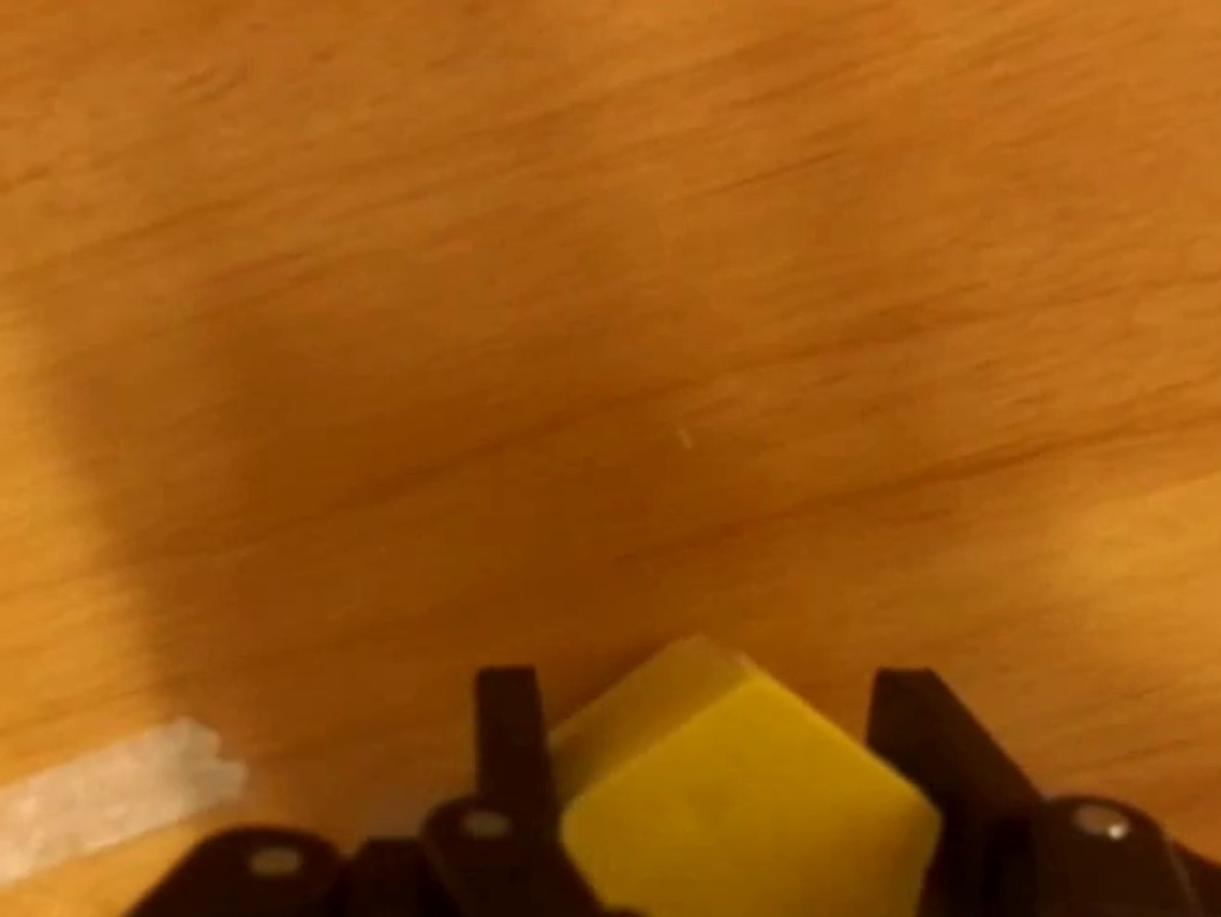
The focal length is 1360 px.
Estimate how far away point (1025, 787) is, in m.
0.14
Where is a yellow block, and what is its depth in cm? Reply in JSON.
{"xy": [750, 828], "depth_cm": 14.7}
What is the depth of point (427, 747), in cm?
18.5
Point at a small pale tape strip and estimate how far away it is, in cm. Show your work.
Position in the image: (132, 786)
Opposite edges: (79, 755), (113, 846)
Span in the image = √((113 - 79)² + (846 - 755)²) = 97 px
Real span ≈ 1.3 cm
Depth = focal length × real span / span in the image = 1360 × 1.3 / 97 = 18.2 cm
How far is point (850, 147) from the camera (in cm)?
17.6
